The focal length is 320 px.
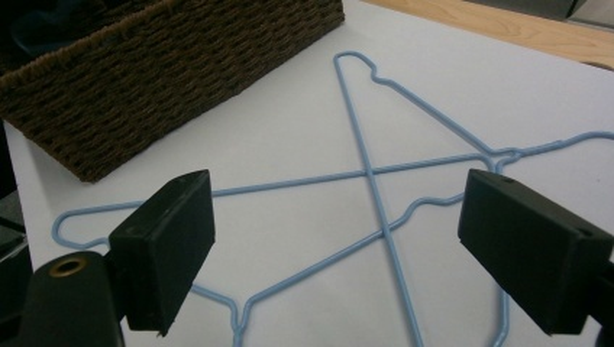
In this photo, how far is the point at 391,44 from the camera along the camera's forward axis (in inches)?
14.84

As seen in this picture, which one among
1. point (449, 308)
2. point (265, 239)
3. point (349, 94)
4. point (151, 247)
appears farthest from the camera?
point (349, 94)

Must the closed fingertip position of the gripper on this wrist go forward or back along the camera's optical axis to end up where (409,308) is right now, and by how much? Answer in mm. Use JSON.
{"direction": "forward", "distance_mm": 85}

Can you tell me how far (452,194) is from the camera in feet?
0.79

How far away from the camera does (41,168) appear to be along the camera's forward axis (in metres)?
0.36

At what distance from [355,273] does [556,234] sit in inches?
6.46

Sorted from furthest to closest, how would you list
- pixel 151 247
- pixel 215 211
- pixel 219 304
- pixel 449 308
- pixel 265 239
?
pixel 215 211 > pixel 265 239 > pixel 219 304 > pixel 449 308 > pixel 151 247

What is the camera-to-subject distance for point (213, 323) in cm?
21.7

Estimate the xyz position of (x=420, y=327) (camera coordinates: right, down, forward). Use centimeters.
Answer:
(7.0, 9.4, 19.1)

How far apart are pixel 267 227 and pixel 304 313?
0.07 metres

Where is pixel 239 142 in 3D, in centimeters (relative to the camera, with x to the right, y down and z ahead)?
(-6.8, -3.1, 32.3)

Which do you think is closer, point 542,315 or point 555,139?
point 542,315

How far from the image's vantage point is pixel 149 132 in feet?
1.10

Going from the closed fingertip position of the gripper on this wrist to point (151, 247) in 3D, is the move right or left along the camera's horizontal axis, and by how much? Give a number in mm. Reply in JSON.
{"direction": "left", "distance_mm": 40}

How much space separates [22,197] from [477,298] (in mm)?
435

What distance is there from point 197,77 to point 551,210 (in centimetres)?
33.4

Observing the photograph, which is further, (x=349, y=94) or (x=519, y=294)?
(x=349, y=94)

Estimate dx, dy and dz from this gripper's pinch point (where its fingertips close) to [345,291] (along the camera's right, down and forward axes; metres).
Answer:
(0.018, 0.074, 0.101)

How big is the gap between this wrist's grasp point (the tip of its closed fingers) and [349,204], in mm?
145

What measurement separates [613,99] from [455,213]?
0.593 ft

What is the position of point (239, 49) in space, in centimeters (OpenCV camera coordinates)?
(-7.4, -13.7, 34.8)

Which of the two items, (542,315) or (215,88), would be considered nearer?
(542,315)

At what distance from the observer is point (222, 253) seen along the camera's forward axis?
0.818 feet

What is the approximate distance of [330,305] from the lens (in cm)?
20.9

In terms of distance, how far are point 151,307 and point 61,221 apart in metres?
0.31

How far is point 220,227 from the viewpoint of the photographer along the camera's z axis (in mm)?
265

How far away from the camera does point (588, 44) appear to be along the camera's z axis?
0.34 meters
